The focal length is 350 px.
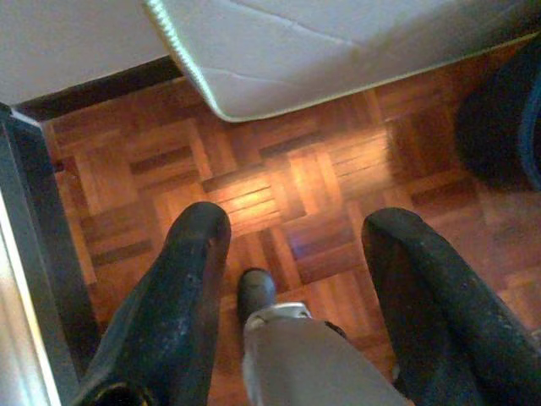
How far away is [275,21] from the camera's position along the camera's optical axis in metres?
0.35

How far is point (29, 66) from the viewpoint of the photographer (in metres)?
0.53

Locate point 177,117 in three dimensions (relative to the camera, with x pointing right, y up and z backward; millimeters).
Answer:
(-182, 162, -657)

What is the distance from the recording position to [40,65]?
532mm

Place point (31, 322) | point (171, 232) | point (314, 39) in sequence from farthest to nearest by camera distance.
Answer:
point (31, 322)
point (314, 39)
point (171, 232)

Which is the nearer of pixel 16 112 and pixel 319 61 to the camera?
pixel 319 61

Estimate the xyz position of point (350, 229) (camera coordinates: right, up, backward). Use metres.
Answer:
(0.144, -0.051, -0.644)

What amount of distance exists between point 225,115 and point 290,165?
0.15m

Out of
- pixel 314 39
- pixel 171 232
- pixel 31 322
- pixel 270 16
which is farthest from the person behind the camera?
pixel 31 322

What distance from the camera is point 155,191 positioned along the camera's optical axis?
0.65m

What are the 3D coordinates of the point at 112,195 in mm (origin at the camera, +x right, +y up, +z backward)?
(-307, 13, -654)

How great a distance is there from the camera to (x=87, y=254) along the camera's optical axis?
64.8 centimetres

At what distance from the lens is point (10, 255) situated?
1.773ft

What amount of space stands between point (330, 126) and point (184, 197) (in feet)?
1.01

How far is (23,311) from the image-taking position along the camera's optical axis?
53.3cm

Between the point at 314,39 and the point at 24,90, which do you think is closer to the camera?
the point at 314,39

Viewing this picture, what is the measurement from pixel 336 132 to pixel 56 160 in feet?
1.77

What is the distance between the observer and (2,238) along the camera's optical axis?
1.772 ft

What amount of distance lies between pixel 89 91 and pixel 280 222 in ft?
1.42

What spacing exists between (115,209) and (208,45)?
0.41 m

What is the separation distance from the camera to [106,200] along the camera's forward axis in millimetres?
654

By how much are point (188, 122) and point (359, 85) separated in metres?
0.33
